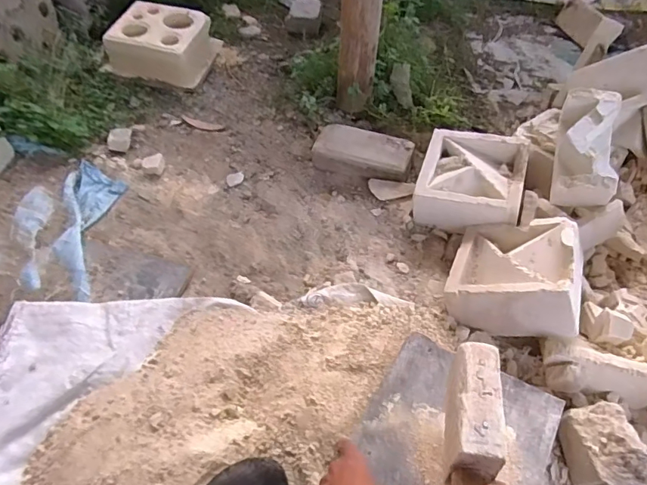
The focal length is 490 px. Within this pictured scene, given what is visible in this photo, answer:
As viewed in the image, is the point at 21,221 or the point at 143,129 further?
the point at 143,129

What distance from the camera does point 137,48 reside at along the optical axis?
131.8cm

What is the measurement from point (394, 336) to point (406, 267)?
18.2cm

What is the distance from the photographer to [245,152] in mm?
1152

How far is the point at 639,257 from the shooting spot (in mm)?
893

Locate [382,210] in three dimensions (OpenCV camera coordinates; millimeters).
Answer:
(126, -66, 1002)

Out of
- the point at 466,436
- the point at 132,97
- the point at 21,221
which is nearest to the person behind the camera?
the point at 466,436

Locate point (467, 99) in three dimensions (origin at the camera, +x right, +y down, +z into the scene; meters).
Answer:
(0.376, -0.371, 1.232)

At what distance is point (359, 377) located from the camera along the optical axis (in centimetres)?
70.3

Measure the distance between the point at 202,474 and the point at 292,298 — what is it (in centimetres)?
32.9

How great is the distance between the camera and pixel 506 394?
0.67 metres

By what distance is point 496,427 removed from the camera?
489mm

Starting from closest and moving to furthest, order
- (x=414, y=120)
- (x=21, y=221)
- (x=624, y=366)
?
1. (x=624, y=366)
2. (x=21, y=221)
3. (x=414, y=120)

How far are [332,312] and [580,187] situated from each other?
1.625ft

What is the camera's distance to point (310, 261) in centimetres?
92.8

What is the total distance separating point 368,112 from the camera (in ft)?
3.86

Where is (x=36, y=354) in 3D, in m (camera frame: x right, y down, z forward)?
(-0.425, 0.169, 0.781)

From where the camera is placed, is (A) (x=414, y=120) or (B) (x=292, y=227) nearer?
(B) (x=292, y=227)

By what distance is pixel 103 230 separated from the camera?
3.262 ft

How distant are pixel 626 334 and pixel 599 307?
7.1cm

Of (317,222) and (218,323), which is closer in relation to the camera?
(218,323)

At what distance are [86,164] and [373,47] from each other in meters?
0.68

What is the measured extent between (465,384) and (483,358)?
0.133ft
